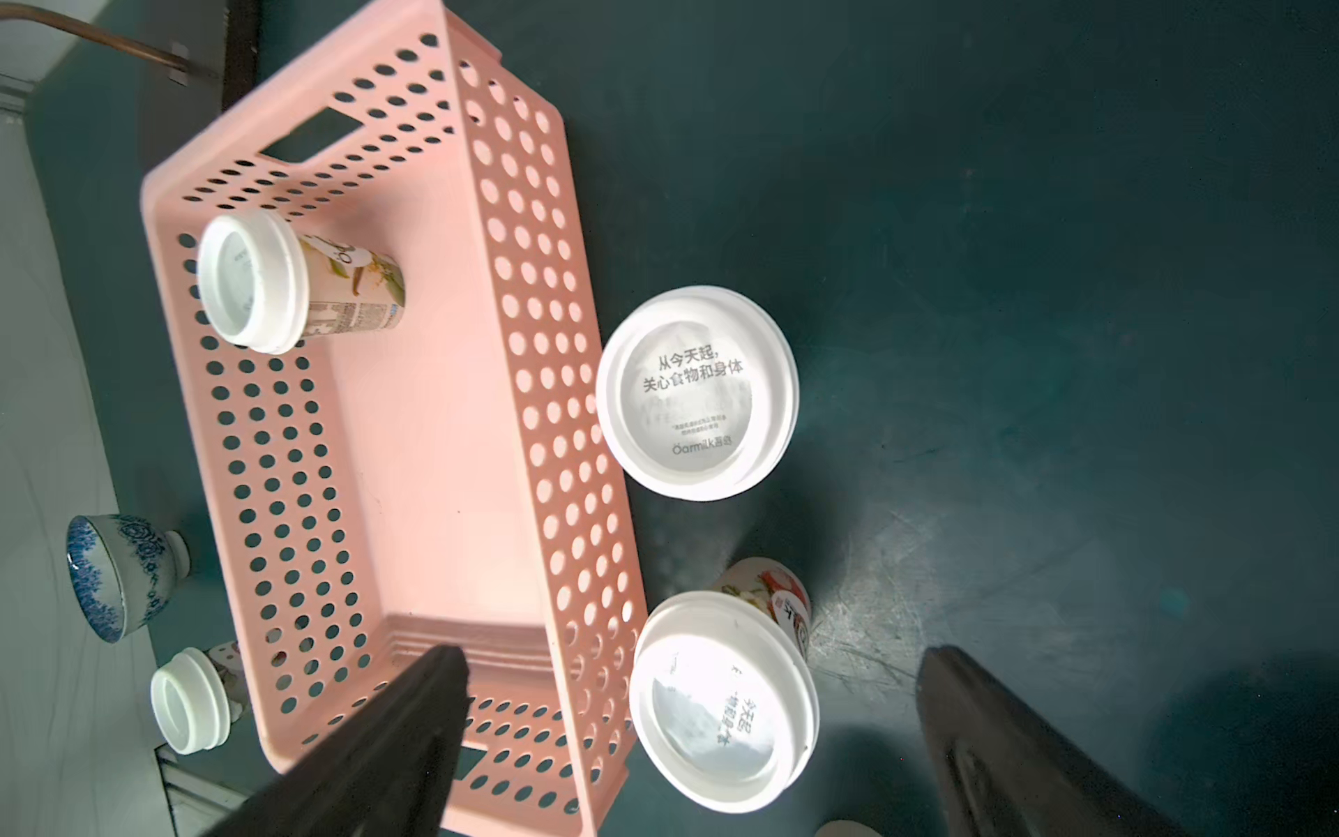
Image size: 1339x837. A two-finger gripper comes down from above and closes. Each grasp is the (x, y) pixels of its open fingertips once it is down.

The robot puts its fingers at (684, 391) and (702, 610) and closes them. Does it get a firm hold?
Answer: No

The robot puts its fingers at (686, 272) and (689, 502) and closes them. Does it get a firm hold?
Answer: Yes

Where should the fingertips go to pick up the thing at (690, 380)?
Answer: [[693, 271], [737, 508]]

